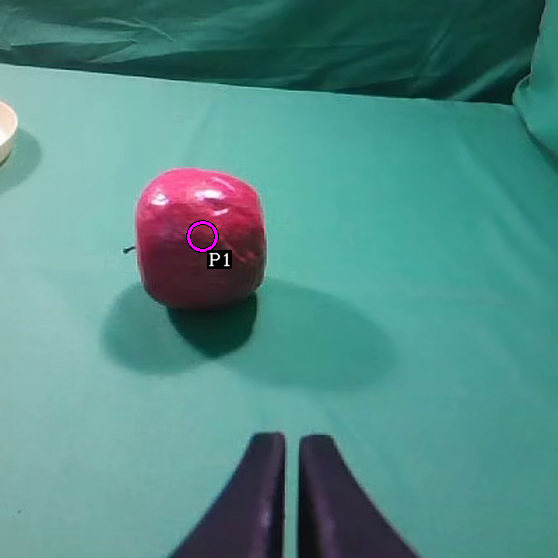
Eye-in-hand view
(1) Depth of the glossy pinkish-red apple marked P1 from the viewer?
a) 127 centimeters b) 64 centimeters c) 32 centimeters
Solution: c)
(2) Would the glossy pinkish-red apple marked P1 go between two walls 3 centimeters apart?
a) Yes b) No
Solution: b)
